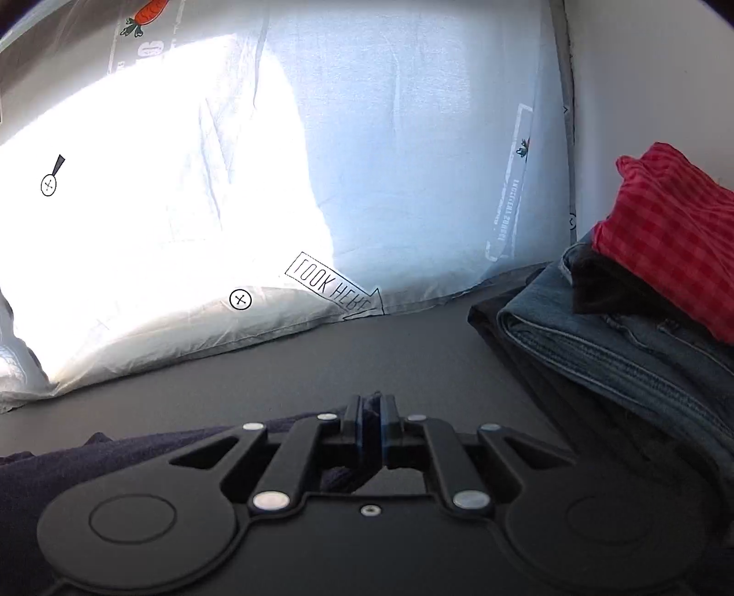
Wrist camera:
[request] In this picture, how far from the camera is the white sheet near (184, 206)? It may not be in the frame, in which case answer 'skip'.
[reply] About 32.0 centimetres
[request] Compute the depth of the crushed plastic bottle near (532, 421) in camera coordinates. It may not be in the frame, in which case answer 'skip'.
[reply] skip
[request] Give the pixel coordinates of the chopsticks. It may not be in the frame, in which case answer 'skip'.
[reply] skip
